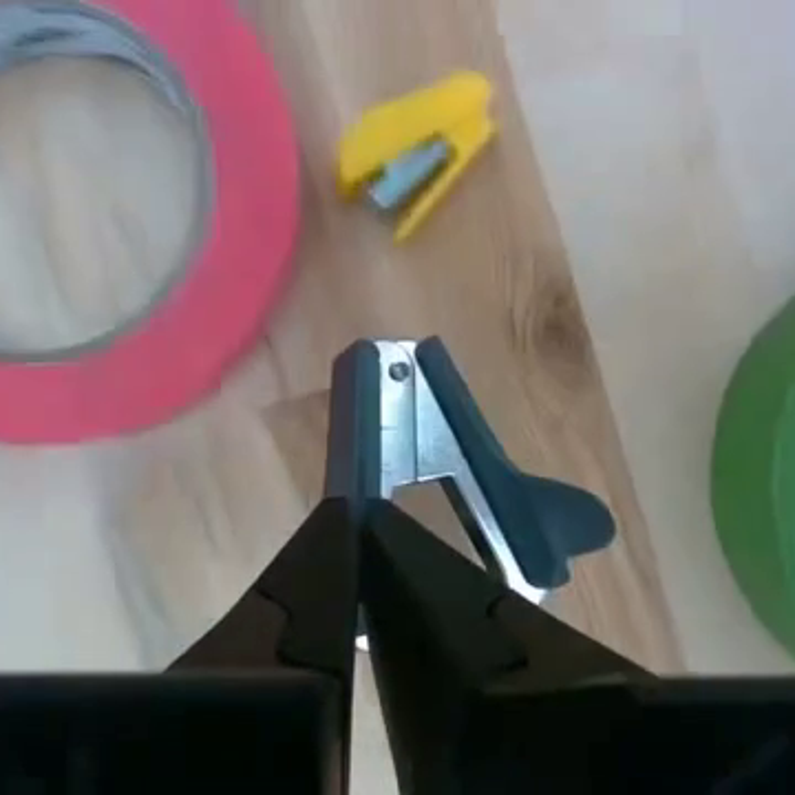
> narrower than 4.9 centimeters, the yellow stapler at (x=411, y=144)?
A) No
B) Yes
B
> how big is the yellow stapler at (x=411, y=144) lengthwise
4 centimeters
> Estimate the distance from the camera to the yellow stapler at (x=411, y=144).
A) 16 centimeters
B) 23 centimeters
A
